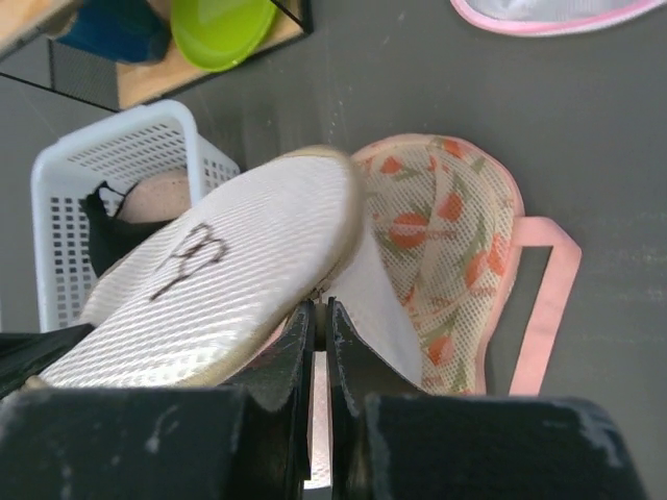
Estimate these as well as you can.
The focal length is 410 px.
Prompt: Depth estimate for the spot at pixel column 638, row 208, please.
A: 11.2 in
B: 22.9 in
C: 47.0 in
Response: A

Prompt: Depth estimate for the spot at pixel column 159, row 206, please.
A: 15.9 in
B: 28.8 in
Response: A

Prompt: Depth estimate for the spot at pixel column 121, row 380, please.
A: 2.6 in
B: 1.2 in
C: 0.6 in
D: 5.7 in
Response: D

